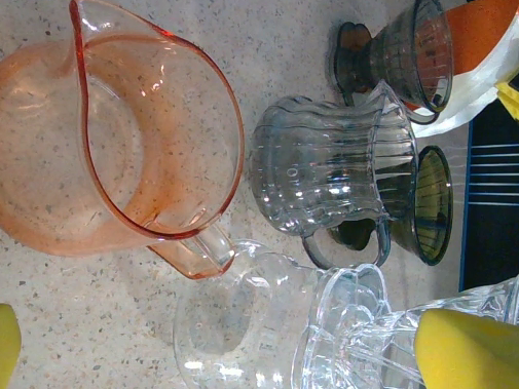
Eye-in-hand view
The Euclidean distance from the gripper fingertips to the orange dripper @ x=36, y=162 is 14 cm.
